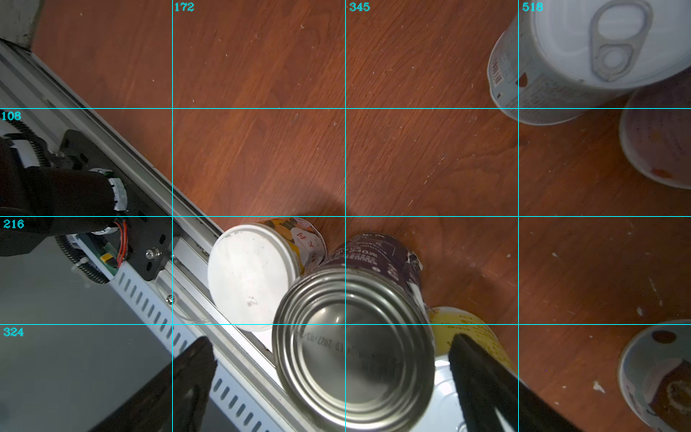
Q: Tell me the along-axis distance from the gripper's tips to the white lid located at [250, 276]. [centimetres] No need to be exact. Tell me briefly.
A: Approx. 6 centimetres.
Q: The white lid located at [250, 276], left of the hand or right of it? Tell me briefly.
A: Looks like left.
